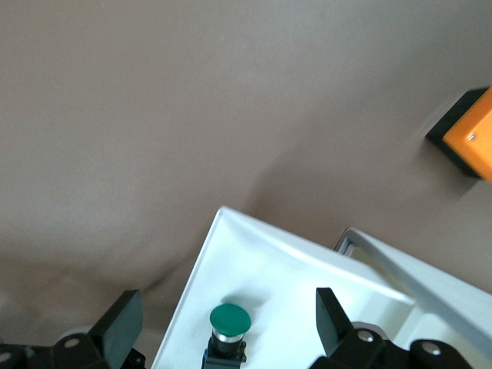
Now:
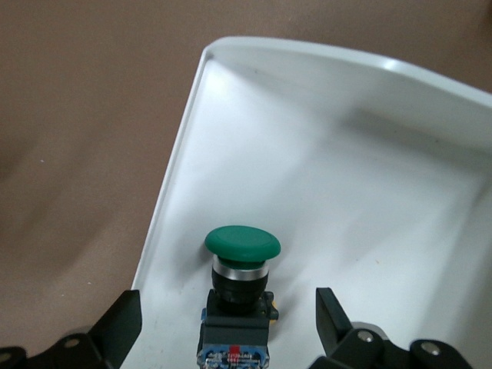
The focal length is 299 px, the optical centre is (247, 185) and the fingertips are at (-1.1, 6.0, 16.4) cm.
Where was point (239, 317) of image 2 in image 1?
[225, 359]
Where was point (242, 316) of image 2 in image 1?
[226, 358]
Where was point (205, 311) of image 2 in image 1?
[206, 351]
